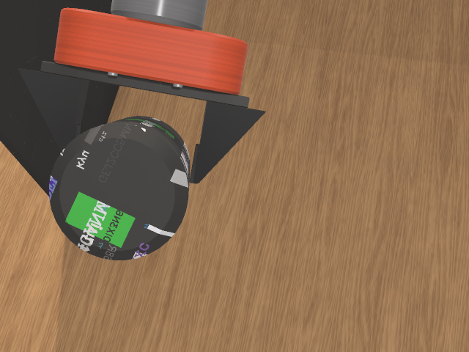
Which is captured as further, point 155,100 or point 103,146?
point 155,100

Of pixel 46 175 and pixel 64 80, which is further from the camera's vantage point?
pixel 46 175

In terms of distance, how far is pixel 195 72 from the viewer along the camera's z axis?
32.8cm

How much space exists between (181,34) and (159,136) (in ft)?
0.21

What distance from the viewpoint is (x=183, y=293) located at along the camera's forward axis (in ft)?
4.43

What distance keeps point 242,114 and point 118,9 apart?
0.273 feet

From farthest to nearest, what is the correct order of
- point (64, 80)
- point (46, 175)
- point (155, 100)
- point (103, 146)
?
1. point (155, 100)
2. point (46, 175)
3. point (64, 80)
4. point (103, 146)

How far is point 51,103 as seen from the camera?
33.4 centimetres

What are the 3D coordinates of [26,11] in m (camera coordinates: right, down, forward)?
(-0.366, -0.289, 1.123)

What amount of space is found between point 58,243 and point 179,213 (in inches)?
47.47

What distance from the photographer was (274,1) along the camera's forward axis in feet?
5.49

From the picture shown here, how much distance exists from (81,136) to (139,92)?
4.363ft

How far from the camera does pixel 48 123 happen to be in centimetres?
33.9

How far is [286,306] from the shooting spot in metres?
1.32

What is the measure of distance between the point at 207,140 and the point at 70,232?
0.306 feet

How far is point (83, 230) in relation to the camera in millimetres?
285

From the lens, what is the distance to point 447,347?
1.25m

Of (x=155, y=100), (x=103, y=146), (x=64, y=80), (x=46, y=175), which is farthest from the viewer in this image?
(x=155, y=100)

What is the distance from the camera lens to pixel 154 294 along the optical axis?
1.36 m

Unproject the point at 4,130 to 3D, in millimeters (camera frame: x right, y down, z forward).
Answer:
(-400, -79, 1108)

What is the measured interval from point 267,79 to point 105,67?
1266 mm

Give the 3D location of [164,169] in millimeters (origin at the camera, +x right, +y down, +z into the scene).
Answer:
(-31, -3, 284)

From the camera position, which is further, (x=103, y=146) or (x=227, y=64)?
(x=227, y=64)
